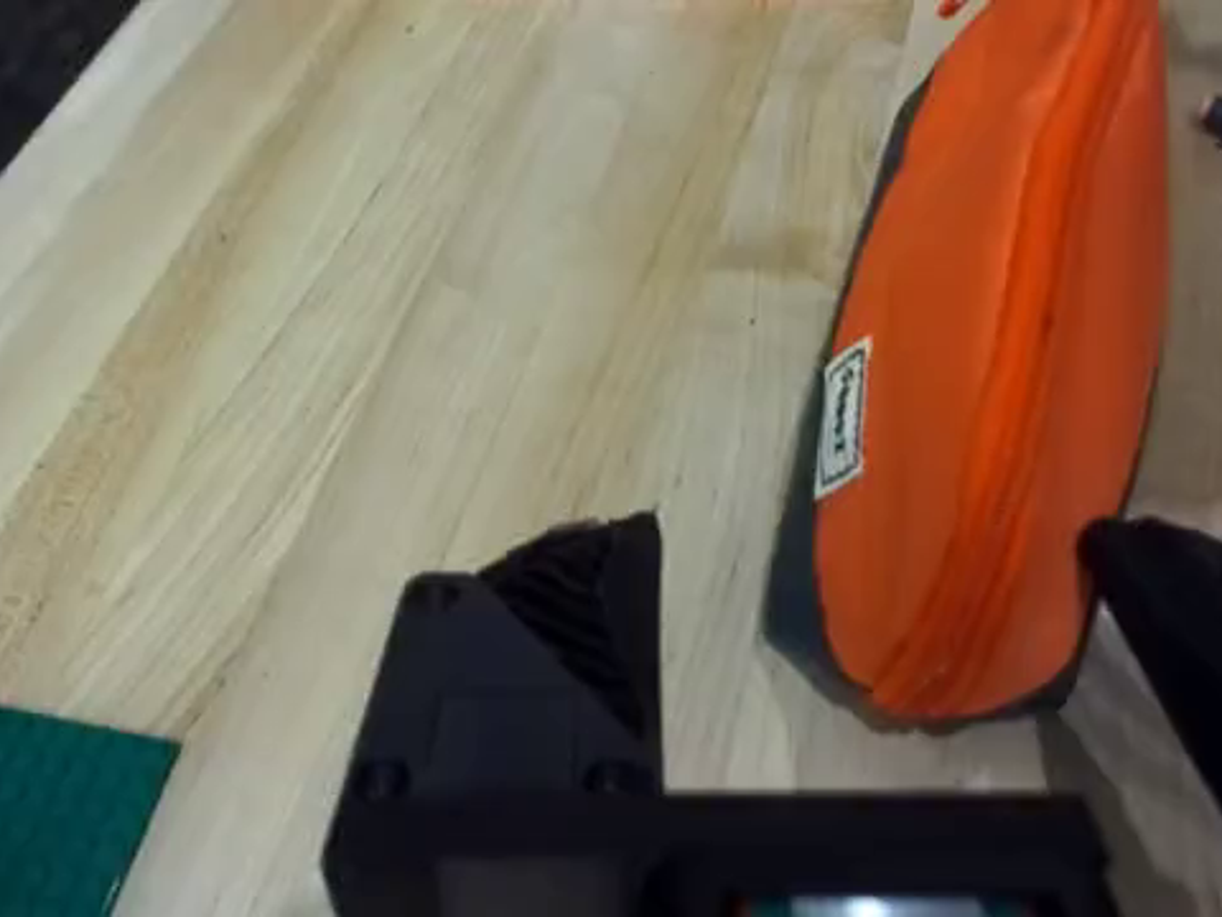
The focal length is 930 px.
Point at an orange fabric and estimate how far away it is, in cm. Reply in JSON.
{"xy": [1006, 296], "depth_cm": 18.0}
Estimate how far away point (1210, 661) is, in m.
0.13
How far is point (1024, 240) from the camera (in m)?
0.18
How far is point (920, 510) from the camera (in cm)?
20.3
